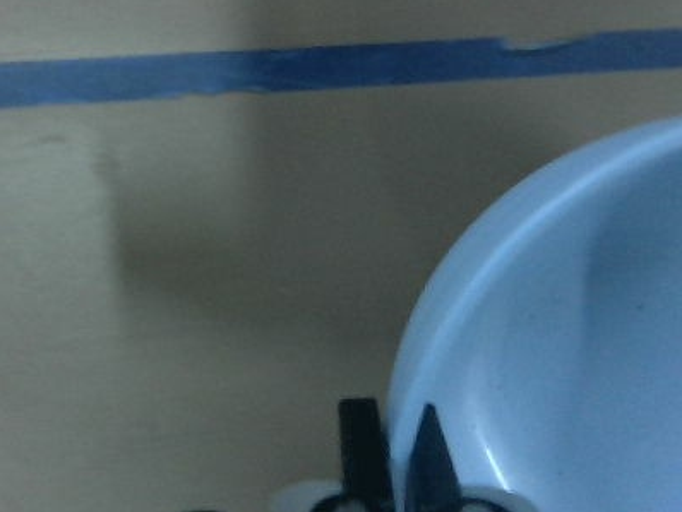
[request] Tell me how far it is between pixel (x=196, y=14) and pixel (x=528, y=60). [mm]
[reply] Approx. 80 mm
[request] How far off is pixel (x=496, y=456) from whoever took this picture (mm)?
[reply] Approx. 180 mm
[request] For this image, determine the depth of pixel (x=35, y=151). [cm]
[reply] Approx. 17.6 cm
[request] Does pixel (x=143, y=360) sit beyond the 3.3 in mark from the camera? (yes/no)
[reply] Yes
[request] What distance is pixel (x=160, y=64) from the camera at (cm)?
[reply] Approx. 17.5 cm
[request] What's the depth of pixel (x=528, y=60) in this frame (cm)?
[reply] Approx. 19.1 cm
